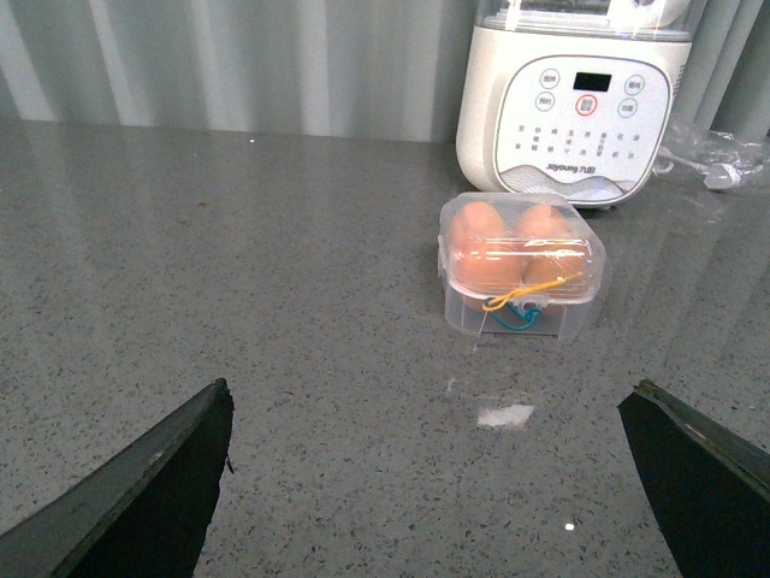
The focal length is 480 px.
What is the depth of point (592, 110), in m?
0.436
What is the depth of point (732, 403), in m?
0.276
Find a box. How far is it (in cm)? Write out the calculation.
Position in the image: (522, 259)
Edges: (439, 262), (603, 267)
Size in the image = sqrt((603 - 439)^2 + (267 - 262)^2) = 164 px
True size ≈ 10.4 cm
Depth = focal length * true size / size in the image = 480 * 10.4 / 164 = 30.4 cm
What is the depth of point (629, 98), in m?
0.429
